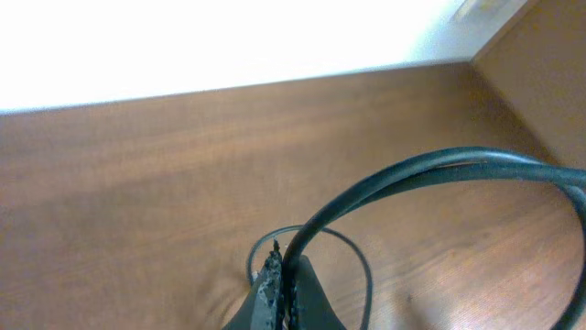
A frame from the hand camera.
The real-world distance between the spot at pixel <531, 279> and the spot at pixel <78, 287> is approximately 691 millimetres.
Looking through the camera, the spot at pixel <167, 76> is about 463 millimetres away.
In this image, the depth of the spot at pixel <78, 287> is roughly 329 millimetres.
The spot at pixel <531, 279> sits 520 millimetres from the camera.
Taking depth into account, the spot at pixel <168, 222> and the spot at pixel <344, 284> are 257 millimetres apart.
